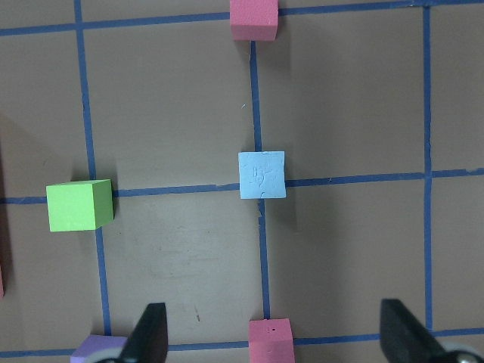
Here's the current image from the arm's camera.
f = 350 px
### Would the gripper still be short of the block at (79, 206) after advancing 5.3 inches in the direction it points?
yes

### How far across, left or right, is the block at (79, 206) from the jaws? Answer in a sentence.
The left/right gap between the gripper fingers and the block at (79, 206) measures 8.9 inches left.

